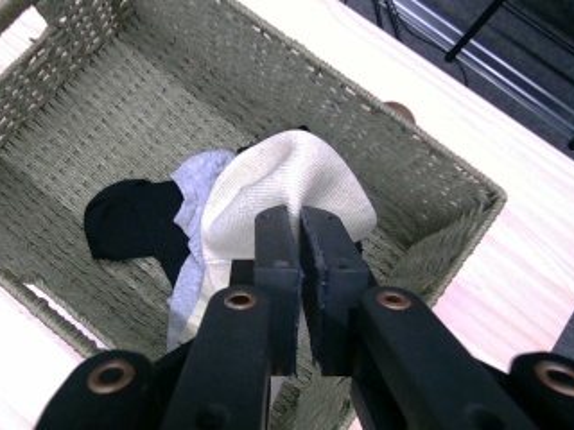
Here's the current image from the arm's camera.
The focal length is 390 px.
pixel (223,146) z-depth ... 38.4 cm
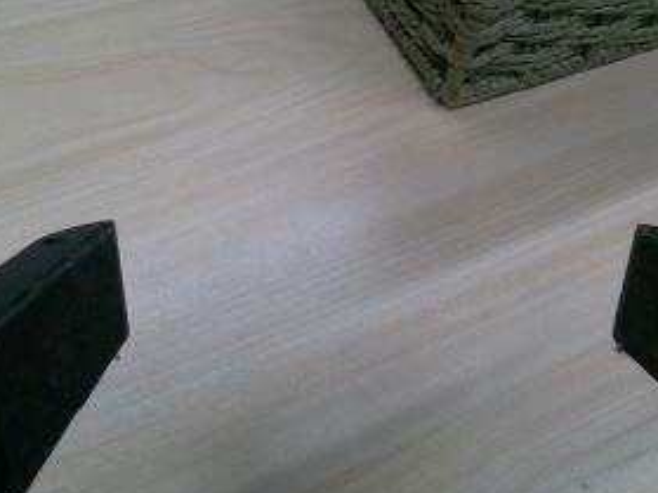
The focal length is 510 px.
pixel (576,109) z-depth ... 18.9 cm
